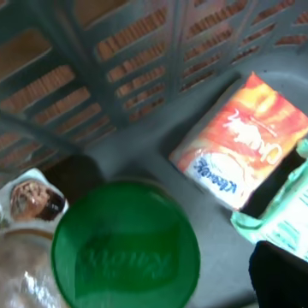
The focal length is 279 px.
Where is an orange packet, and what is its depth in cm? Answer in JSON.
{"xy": [244, 140], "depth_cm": 16.8}
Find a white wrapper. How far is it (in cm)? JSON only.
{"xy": [26, 205], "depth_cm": 18.9}
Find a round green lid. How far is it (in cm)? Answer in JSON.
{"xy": [126, 248], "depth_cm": 12.0}
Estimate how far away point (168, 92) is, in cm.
16.9
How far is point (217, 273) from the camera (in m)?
0.196
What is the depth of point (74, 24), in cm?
7.2
